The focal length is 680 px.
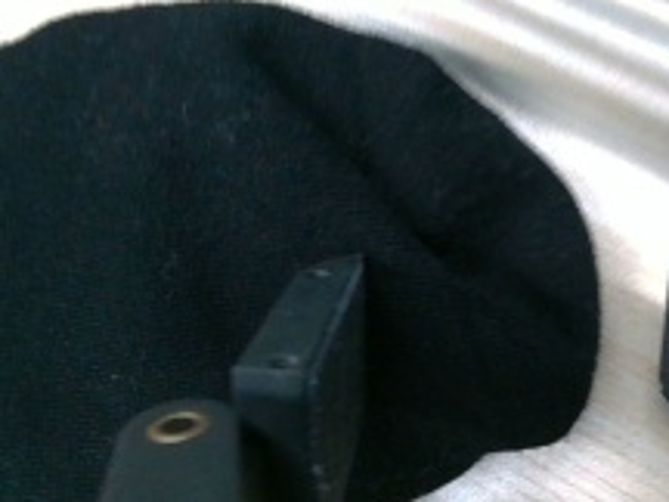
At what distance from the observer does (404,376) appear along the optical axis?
10.0 centimetres

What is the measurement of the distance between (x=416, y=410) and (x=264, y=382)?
1.49 inches

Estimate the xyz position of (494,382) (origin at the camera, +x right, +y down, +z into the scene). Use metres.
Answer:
(0.024, 0.020, 0.097)

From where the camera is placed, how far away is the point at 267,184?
103 mm

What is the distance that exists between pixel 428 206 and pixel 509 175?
0.047 ft

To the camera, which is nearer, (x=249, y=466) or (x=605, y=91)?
(x=249, y=466)

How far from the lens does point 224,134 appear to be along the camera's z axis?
0.356 ft

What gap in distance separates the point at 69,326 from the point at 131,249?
0.048ft

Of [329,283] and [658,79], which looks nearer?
[329,283]

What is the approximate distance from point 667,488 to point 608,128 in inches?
2.55

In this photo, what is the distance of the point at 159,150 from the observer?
0.346 feet

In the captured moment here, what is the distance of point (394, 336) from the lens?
99 millimetres

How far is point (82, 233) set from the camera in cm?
10.8

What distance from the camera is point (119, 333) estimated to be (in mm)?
105

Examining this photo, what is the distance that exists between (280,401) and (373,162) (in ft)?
0.157

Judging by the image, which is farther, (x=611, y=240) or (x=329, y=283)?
(x=611, y=240)

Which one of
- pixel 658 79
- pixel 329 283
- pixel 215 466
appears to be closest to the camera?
pixel 215 466

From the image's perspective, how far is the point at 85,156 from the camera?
0.108 meters

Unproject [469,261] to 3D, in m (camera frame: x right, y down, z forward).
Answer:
(0.021, 0.002, 0.104)

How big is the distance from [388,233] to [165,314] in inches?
1.36

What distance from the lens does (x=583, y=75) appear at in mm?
119

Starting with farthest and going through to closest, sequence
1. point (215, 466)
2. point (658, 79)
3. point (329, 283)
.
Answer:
point (658, 79) → point (329, 283) → point (215, 466)

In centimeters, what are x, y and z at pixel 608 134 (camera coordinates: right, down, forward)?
(5.0, -2.1, 11.6)
